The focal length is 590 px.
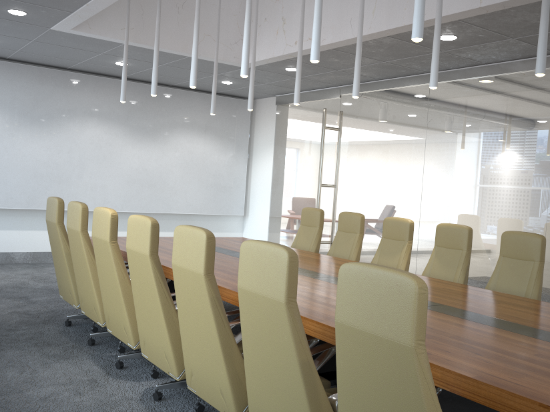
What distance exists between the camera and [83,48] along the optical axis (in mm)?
8695

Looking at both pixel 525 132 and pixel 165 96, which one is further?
pixel 165 96

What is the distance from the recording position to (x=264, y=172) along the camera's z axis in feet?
40.7

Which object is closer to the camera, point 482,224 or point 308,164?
point 482,224

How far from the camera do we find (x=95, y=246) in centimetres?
507

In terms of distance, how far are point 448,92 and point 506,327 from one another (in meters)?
5.45

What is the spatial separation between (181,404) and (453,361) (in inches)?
91.8

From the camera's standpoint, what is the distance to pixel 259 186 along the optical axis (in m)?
12.6

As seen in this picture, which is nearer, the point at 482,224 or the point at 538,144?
the point at 538,144

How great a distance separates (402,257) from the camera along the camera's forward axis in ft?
22.0

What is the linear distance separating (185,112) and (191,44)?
3.37 metres

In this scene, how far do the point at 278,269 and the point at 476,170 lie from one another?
600cm

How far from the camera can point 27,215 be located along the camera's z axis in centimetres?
1044

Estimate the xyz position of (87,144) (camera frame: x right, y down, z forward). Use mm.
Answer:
(-3413, -1122, 10743)

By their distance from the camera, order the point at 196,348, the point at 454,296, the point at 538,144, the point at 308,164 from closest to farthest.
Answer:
the point at 196,348 → the point at 454,296 → the point at 538,144 → the point at 308,164

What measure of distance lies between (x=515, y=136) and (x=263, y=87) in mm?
4984

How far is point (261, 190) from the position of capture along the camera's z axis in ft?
41.0

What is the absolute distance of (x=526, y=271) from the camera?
5488mm

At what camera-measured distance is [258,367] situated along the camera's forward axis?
10.2ft

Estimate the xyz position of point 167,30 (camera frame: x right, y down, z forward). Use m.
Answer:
(-1.51, -2.47, 8.30)

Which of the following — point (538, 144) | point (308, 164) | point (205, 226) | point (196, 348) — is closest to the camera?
point (196, 348)

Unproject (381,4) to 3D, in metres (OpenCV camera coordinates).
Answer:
(1.20, -2.27, 6.64)

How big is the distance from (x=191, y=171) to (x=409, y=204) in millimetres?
4798
